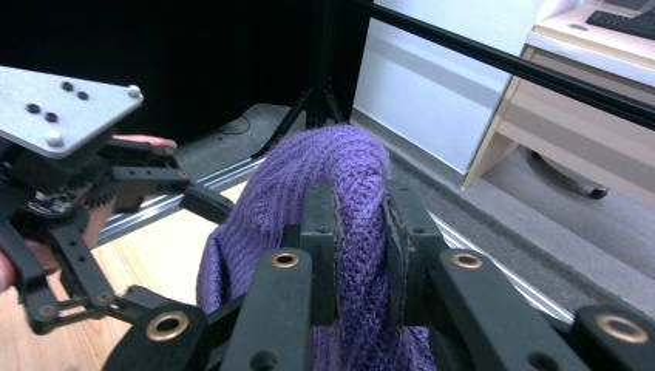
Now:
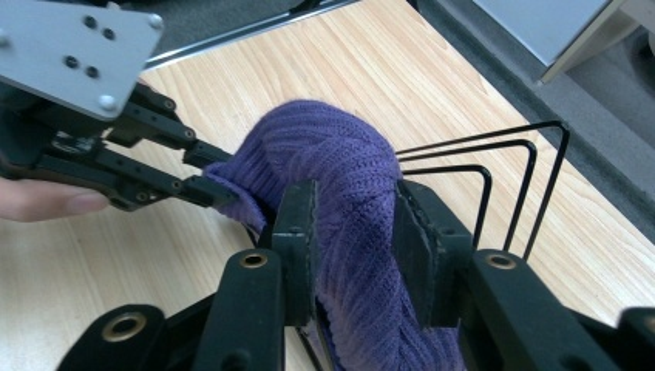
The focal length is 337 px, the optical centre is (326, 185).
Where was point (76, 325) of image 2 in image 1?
out of view
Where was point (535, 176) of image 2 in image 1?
hidden
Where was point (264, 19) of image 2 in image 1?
[231, 165]
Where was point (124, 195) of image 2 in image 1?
moved
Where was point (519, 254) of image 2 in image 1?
hidden
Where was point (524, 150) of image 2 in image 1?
hidden
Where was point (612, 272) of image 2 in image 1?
hidden
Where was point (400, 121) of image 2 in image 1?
hidden
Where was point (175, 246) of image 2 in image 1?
hidden
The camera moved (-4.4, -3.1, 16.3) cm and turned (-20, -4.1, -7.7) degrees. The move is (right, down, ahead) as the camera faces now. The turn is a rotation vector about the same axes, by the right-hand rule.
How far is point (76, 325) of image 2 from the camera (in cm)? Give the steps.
In image 1: out of view, so can't triangulate
Depth by eye ≈ 26.0 cm
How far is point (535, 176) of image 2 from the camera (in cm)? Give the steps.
In image 1: hidden, so can't triangulate
Depth by eye ≈ 37.1 cm
